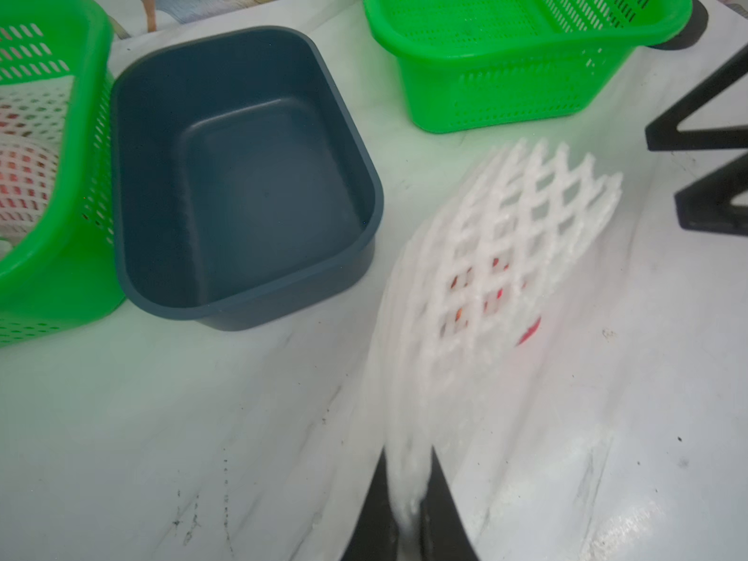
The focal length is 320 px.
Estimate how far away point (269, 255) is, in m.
0.26
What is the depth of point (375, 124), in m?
0.32
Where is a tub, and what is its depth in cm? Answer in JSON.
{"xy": [274, 196], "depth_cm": 28.0}
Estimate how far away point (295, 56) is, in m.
0.29
